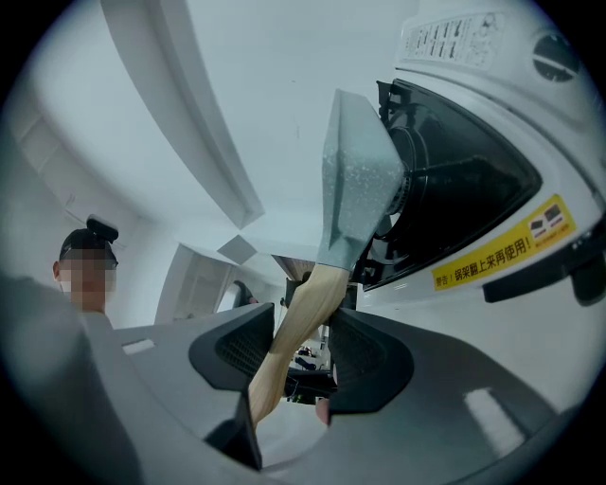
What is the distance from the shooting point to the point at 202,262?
7.547 feet

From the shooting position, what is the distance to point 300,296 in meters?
0.09

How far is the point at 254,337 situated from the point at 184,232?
1.35 m

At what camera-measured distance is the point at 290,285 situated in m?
1.12

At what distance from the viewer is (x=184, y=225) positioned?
3.338 feet

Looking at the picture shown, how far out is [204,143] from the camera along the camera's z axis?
501mm

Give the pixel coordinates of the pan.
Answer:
[354,180]

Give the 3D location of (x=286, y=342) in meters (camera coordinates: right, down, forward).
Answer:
(-0.011, 0.068, 0.081)

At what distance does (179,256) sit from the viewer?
1064 millimetres

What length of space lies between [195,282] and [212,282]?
1.598 feet

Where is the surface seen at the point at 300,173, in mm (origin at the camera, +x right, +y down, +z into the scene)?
(-13, -301, 628)

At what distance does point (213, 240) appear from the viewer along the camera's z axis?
951 millimetres

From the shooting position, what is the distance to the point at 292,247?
1002mm

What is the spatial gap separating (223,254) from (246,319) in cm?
110.2

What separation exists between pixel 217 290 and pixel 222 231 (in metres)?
2.55

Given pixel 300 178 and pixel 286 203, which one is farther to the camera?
pixel 286 203

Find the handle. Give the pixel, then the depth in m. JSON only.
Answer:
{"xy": [305, 308], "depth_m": 0.083}

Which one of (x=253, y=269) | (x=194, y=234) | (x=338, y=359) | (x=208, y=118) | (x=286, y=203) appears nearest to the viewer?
(x=338, y=359)

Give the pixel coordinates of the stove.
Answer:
(472, 189)

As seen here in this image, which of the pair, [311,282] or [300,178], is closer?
[311,282]
